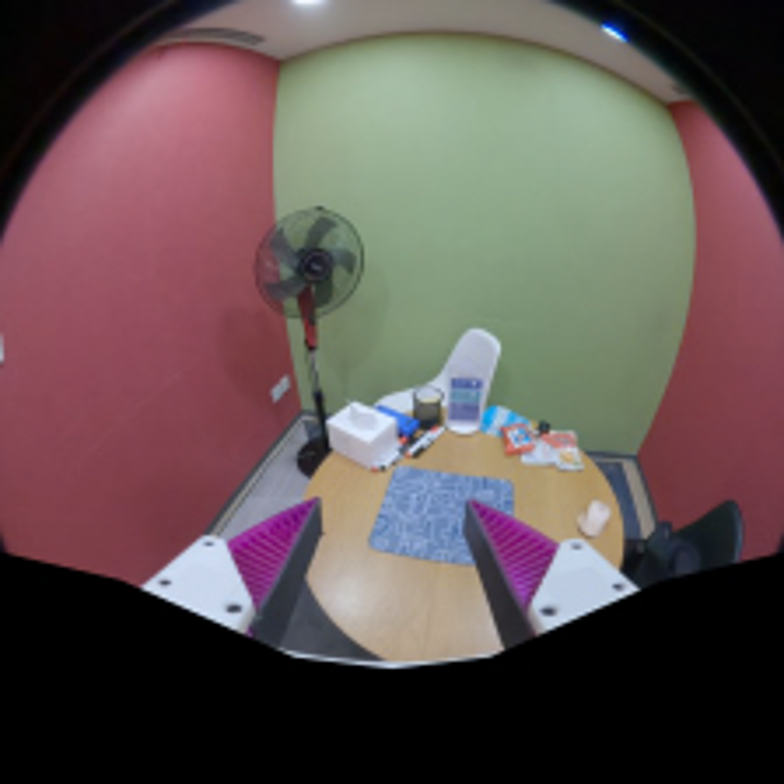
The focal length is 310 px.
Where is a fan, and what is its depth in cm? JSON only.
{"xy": [309, 264], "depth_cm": 103.0}
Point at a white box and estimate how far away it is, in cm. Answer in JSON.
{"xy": [362, 435], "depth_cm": 73.3}
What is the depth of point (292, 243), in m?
1.011
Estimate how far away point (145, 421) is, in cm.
89.4
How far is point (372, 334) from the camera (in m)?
1.689
